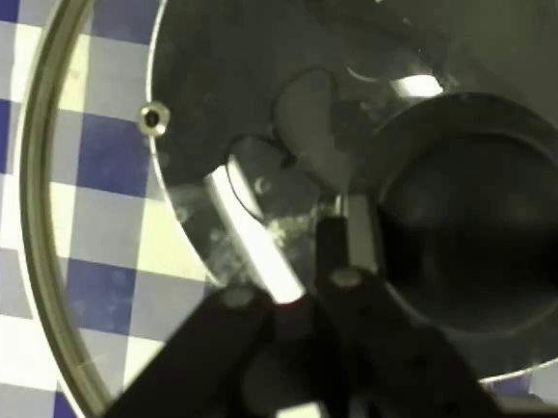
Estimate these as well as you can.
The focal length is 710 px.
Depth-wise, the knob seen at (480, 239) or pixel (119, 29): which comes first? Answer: knob seen at (480, 239)
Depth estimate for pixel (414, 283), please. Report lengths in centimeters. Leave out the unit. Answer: 15.3
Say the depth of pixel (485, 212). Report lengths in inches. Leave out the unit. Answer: 5.8
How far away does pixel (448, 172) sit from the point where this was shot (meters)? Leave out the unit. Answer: 0.150
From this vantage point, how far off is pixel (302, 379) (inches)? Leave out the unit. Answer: 4.7
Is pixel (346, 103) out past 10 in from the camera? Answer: No.
